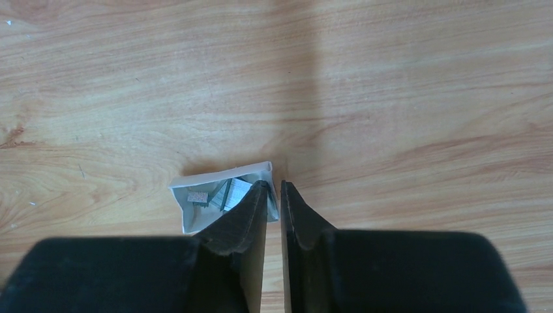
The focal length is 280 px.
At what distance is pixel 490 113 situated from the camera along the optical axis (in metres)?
0.133

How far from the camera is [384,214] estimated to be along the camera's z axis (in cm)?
16.1

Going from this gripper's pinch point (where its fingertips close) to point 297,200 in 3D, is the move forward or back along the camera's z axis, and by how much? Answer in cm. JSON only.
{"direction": "back", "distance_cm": 3.8}

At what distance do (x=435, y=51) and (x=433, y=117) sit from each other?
0.101ft

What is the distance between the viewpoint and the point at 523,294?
7.07 inches

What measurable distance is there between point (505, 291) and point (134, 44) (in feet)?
0.496

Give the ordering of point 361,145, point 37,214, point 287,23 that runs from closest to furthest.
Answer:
point 287,23
point 361,145
point 37,214

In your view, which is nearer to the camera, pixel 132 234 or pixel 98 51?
pixel 98 51

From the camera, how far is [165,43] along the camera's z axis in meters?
0.130

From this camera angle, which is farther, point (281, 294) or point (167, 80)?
point (281, 294)

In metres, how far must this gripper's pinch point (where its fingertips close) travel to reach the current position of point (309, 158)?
0.030

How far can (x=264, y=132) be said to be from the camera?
0.475ft

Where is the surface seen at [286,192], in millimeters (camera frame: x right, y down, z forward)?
(6, 16, 122)

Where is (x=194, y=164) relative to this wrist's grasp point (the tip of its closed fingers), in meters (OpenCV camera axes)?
(-0.038, -0.013, 0.006)

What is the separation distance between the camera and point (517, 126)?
5.31 inches

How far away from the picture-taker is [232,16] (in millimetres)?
123

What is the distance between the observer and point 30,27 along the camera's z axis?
13.1cm

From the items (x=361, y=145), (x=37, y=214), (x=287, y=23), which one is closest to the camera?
(x=287, y=23)

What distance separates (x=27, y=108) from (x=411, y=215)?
8.65 inches

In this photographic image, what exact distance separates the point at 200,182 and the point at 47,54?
0.318 feet

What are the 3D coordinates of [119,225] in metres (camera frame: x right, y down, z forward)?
(-0.099, 0.045, 0.178)

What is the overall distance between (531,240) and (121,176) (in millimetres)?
242

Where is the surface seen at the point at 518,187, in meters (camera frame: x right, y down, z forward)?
(0.131, 0.017, 0.148)

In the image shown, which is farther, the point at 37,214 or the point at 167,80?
the point at 37,214

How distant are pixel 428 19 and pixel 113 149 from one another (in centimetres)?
16.9

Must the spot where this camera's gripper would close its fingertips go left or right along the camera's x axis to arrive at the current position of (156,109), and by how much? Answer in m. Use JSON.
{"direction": "left", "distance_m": 0.055}

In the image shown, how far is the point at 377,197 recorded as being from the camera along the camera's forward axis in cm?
15.7
